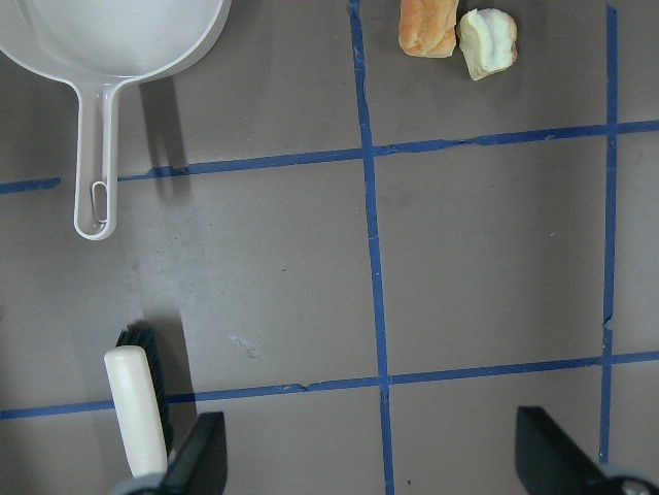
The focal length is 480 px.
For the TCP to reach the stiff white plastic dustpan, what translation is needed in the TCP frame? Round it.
23 centimetres to the left; 21 centimetres up; 31 centimetres forward

